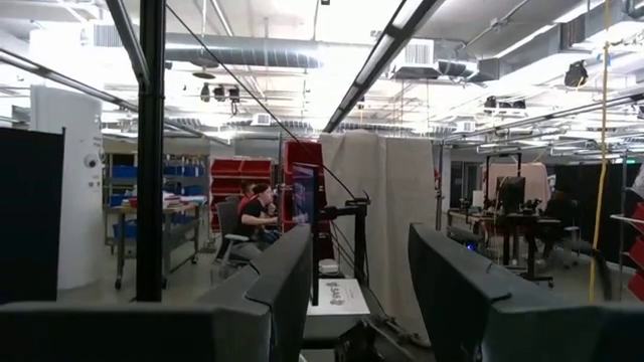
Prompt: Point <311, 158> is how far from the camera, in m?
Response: 2.49

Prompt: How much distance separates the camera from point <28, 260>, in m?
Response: 2.32

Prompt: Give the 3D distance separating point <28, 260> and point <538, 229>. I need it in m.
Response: 5.57

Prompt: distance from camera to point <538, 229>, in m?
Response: 4.48

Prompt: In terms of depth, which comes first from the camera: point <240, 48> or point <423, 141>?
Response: point <423, 141>

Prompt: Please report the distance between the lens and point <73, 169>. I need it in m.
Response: 3.85

